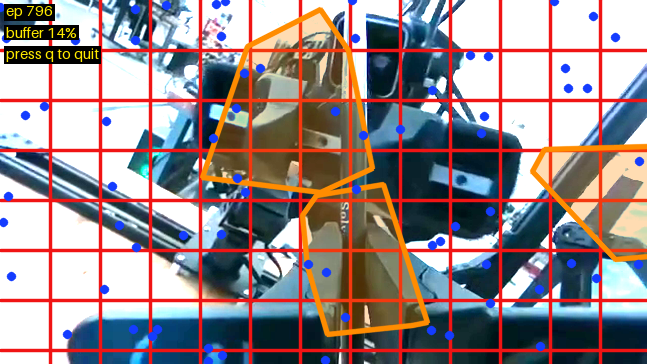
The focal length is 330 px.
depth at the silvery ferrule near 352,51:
4.1 inches
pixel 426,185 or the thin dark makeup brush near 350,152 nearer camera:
The thin dark makeup brush near 350,152
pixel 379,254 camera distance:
3.2 inches
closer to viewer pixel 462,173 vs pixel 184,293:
Pixel 462,173
